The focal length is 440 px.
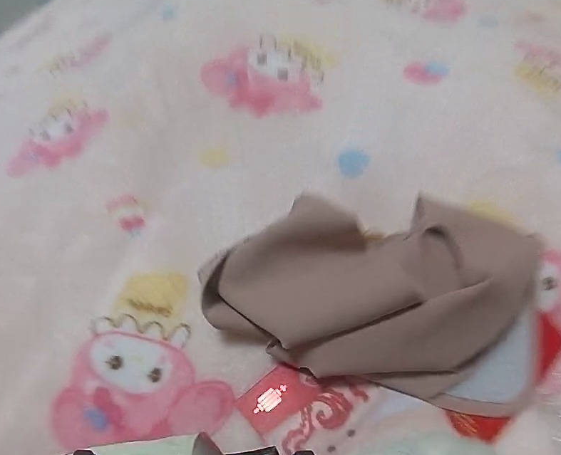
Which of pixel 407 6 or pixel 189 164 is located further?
pixel 407 6

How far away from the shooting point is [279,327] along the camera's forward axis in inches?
6.57

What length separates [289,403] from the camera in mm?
167

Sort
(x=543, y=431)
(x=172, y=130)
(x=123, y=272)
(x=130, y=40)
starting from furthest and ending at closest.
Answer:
(x=130, y=40), (x=172, y=130), (x=123, y=272), (x=543, y=431)

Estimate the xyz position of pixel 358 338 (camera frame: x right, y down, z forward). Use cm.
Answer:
(3.0, 4.0, 16.1)

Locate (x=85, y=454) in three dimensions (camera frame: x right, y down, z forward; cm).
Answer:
(-5.1, 5.9, 9.6)

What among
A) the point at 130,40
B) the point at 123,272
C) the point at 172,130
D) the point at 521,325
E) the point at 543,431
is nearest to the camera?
the point at 543,431

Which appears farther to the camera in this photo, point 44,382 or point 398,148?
point 398,148

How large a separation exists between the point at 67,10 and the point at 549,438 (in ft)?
2.44

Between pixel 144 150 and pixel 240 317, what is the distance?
150 mm

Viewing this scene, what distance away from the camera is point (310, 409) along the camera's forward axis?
164 millimetres

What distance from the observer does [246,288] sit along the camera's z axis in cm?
17.9

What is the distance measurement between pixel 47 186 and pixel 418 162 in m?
0.23

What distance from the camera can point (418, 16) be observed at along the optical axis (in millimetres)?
361

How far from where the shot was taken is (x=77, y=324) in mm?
203

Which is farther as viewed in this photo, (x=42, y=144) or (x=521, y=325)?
(x=42, y=144)

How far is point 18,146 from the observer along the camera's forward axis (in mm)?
315

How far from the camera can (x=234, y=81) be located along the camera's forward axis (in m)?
0.29

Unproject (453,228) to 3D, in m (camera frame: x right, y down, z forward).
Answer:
(0.082, -0.003, 0.198)

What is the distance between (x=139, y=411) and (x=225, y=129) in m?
0.18

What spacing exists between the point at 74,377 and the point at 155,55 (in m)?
0.26

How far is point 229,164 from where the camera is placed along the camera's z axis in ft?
0.84

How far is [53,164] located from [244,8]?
202 mm
